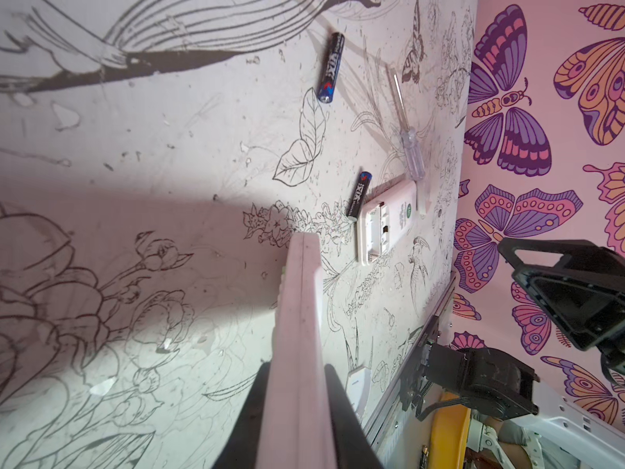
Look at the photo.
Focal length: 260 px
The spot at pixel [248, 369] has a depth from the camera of 0.159 m.
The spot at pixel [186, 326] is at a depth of 0.123 m.
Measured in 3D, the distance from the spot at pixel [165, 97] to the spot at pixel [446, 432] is 0.849 m.
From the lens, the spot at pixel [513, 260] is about 0.288 m away.
